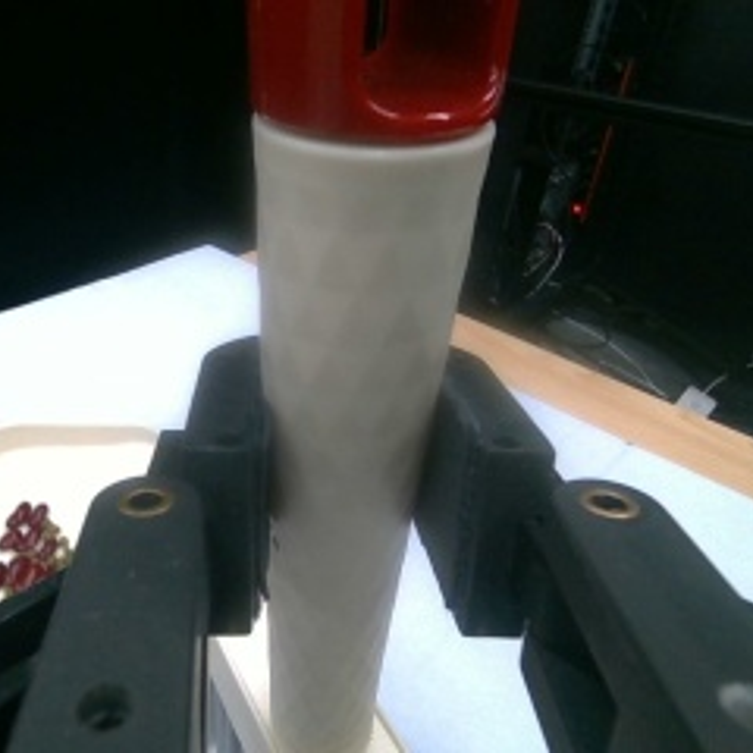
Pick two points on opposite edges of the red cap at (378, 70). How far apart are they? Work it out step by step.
True size ≈ 2.5 cm
Edges: (252, 70), (503, 70)
Apparent size = 503 - 252 = 251 px
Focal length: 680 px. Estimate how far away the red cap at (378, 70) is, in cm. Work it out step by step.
Distance = focal length × true size / apparent size = 680 × 2.5 / 251 = 6.8 cm
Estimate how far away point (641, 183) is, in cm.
165.6
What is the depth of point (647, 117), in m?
0.924
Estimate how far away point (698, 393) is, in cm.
155.8
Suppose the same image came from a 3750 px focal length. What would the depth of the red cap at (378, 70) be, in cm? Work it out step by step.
Distance = focal length × true size / apparent size = 3750 × 2.5 / 251 = 37.4 cm
